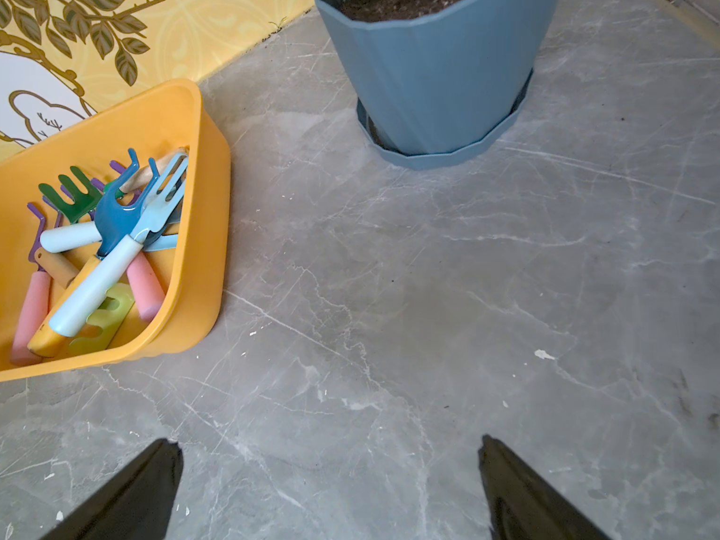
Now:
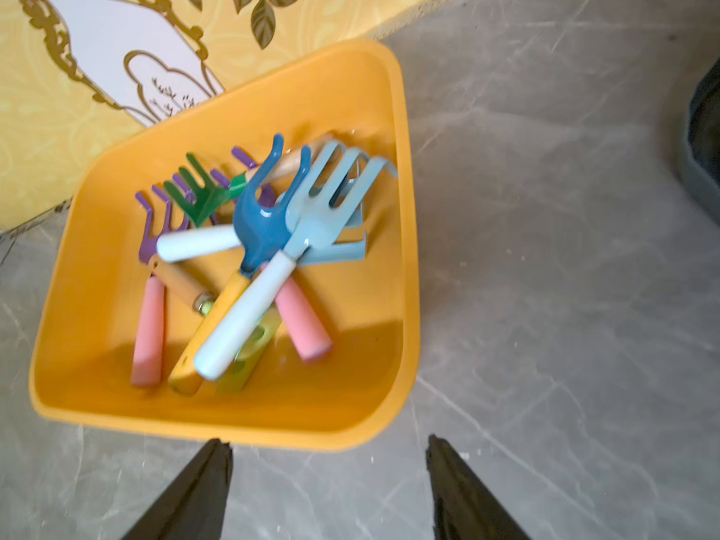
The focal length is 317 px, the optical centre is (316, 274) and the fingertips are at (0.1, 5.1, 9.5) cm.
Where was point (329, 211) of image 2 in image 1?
[165, 203]
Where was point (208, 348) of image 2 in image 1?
[60, 312]
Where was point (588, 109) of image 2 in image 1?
[327, 103]
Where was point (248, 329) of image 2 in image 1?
[97, 298]
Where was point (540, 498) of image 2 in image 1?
[294, 343]
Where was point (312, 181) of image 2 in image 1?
[160, 182]
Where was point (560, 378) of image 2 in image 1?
[306, 266]
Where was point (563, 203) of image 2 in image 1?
[312, 160]
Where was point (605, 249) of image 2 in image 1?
[332, 183]
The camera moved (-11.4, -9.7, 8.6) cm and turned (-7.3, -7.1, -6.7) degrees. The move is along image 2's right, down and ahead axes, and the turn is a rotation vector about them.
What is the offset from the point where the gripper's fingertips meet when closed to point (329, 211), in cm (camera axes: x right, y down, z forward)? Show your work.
In image 1: (165, 203)
Lens distortion: small
With the camera's turn undone = (165, 203) rotated by (7.3, 7.1, 6.7) degrees = (217, 149)
Shift in x = 217 - 329 = -112 px
Pixels from centre = 217 - 316 = -99 px
Depth = (focal length × move right - pixels from centre × move ahead) / shift = (317 × (-11.4) - (-99) × 8.6) / (-112) = (-3613.8 - (-851.4)) / (-112) = -2762.4 / (-112) = 24.7 cm
Right of the camera ≈ 1.0 cm
Down from the camera ≈ -4.5 cm
From the fingertips = (right, down, depth) - fingertips = (1.0, -4.5, 24.7) - (0.1, 5.1, 9.5) = (0.9, -9.6, 15.2) cm
Between the fingers? no
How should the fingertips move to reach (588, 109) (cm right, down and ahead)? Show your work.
In image 1: (327, 103)
Lens distortion: small
With the camera's turn undone = (327, 103) rotated by (7.3, 7.1, 6.7) degrees = (394, 48)
Shift in x = 394 - 588 = -194 px
Pixels from centre = 394 - 316 = 78 px
Depth = (focal length × move right - pixels from centre × move ahead) / shift = (317 × (-11.4) - 78 × 8.6) / (-194) = (-3613.8 - 670.8) / (-194) = -4284.6 / (-194) = 22.1 cm
Right of the camera ≈ 18.9 cm
Down from the camera ≈ -10.8 cm
From the fingertips = (right, down, depth) - fingertips = (18.9, -10.8, 22.1) - (0.1, 5.1, 9.5) = (18.8, -15.9, 12.6) cm
Between the fingers? no
